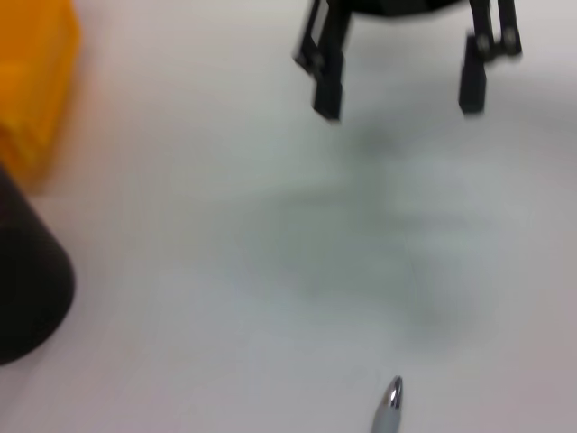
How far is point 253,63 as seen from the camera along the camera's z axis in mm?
390

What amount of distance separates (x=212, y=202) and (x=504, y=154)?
0.589 ft

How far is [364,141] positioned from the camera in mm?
347

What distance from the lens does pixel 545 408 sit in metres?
0.26

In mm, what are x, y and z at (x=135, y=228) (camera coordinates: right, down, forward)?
(-85, 6, 320)

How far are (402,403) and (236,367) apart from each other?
3.21 inches

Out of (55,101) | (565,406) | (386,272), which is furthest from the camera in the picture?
(55,101)

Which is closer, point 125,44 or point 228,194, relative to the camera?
point 228,194

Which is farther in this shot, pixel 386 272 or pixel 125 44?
pixel 125 44

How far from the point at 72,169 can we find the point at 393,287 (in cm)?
20.9

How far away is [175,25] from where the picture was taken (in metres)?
0.42

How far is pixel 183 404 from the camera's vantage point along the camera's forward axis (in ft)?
0.87

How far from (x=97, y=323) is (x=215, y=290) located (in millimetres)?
63

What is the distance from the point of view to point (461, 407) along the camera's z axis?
25.9 centimetres

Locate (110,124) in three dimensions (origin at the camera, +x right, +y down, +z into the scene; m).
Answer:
(-0.113, -0.063, 0.365)

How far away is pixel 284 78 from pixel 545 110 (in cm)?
17.1

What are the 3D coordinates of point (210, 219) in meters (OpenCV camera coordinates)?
(-0.042, 0.001, 0.321)

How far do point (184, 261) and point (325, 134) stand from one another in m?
0.12

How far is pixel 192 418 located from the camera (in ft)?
0.86

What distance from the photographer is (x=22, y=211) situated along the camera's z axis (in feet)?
0.81

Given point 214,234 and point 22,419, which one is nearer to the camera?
point 22,419

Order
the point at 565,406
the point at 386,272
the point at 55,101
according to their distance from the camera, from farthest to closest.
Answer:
the point at 55,101, the point at 386,272, the point at 565,406

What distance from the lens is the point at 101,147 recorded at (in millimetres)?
355
